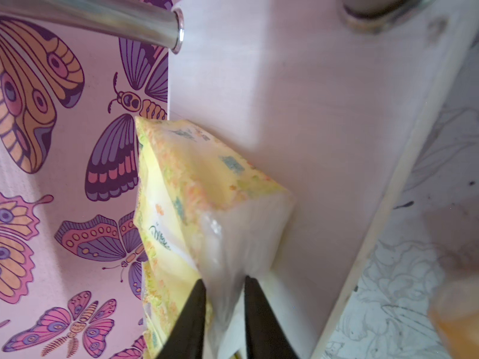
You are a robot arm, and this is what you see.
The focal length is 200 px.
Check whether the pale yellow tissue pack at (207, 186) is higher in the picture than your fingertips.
yes
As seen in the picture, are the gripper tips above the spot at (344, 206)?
no
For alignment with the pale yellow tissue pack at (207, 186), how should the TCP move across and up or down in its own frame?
left 0.3 inches, then up 1.8 inches
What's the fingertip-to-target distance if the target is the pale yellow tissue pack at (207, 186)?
1.9 inches
